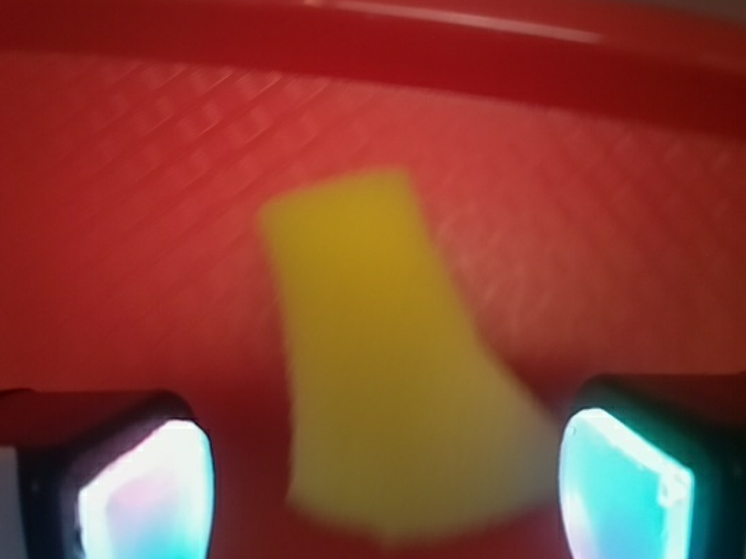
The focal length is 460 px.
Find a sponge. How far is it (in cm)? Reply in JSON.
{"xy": [383, 362], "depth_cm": 11.8}
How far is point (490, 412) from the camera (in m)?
0.116
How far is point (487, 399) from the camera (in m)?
0.117
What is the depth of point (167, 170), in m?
0.125
